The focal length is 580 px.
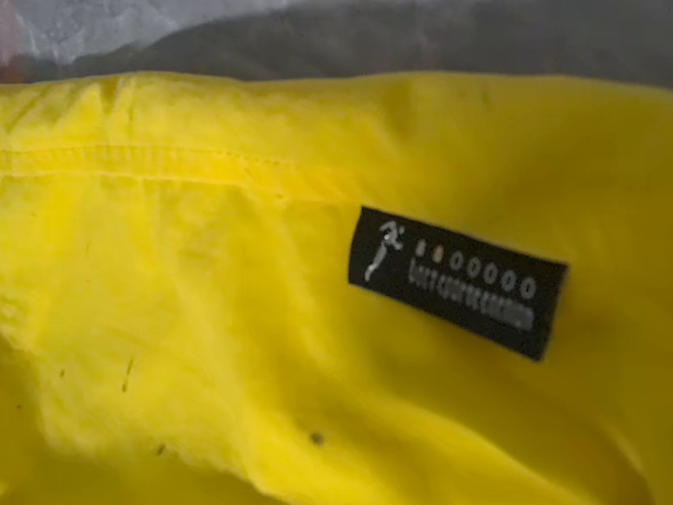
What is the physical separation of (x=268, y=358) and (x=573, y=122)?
8.3 centimetres

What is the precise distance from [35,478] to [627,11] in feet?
0.691

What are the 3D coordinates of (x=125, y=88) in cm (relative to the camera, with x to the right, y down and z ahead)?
(-5.7, -4.2, 16.5)

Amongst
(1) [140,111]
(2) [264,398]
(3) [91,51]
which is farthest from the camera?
(3) [91,51]

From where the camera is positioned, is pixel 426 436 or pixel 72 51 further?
pixel 72 51

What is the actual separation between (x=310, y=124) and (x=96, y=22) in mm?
102

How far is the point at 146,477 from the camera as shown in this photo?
0.172m

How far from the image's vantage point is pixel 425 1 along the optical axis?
10.7 cm

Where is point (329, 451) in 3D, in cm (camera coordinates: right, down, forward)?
(0.0, 3.9, 12.7)

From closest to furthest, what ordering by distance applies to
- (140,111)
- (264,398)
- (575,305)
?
1. (575,305)
2. (264,398)
3. (140,111)

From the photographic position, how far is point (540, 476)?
0.321ft

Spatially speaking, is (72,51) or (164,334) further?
(72,51)

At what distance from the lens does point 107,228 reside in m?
0.189

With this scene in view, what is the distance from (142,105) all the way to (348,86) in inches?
2.84

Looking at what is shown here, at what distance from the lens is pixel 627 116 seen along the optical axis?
84 mm

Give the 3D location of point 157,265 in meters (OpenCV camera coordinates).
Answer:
(-0.048, 0.003, 0.168)

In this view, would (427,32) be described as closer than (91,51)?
Yes

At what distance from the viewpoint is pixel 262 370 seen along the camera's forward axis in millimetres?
138

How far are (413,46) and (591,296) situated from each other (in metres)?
0.055

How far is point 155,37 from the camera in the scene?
0.165 meters

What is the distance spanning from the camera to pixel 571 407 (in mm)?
95

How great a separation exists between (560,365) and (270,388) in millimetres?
67

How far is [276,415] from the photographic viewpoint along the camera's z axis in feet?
0.446
